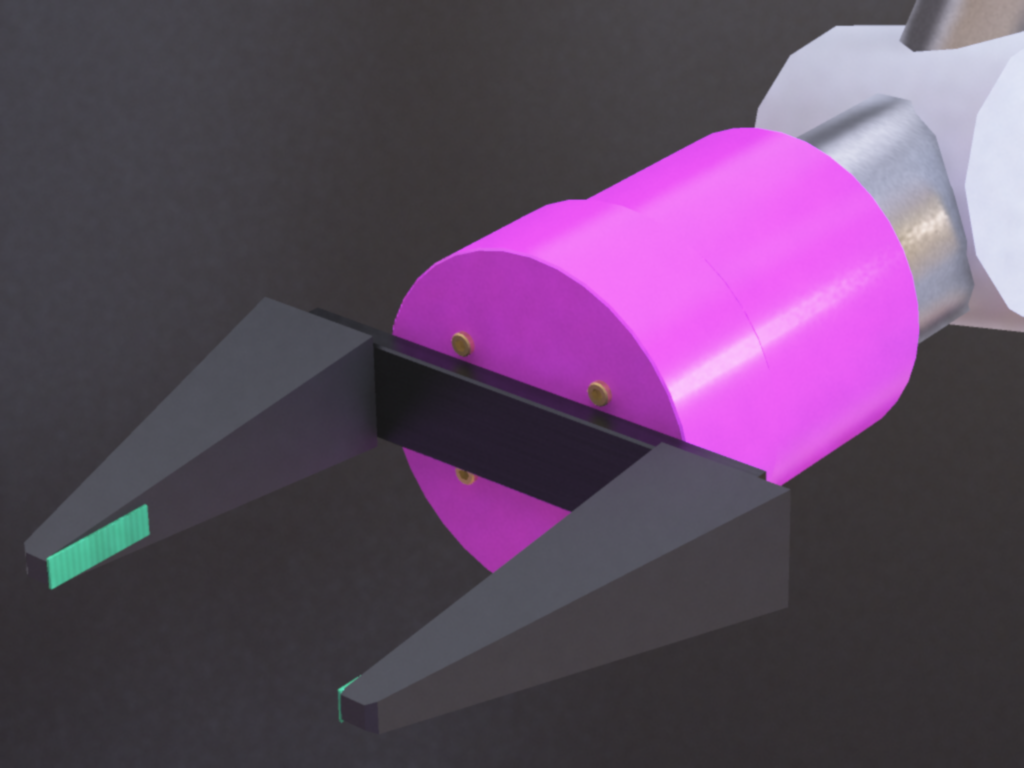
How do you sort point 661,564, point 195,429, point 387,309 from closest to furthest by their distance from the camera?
point 661,564
point 195,429
point 387,309

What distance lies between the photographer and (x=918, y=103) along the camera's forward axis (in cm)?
72.4

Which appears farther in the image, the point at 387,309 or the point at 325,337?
the point at 387,309

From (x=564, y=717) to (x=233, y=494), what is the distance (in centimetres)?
35.6

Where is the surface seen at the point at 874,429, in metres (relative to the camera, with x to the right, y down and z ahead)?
(0.112, 0.014, 1.038)

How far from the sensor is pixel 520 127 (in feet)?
3.14

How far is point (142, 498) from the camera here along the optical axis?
2.041 ft

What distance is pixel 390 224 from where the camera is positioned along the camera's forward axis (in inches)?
36.82

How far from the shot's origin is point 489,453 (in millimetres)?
653

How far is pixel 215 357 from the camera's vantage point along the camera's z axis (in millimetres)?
660

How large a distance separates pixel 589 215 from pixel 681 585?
8.8cm

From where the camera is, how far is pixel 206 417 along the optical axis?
64.2cm

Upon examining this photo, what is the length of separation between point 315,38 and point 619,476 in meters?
0.33

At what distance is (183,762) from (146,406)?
3.89 inches

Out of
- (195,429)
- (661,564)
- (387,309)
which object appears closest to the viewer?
(661,564)

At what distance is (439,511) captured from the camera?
67.8 centimetres

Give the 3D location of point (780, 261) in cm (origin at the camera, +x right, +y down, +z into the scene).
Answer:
(5.3, -2.4, 65.8)

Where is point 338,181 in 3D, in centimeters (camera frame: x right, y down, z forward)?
(-4.8, -5.6, 92.5)

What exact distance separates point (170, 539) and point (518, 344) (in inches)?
11.09

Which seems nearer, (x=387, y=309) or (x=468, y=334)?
(x=468, y=334)

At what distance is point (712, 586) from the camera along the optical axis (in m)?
0.60

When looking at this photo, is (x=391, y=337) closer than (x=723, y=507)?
No

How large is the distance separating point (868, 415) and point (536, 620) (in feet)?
0.44
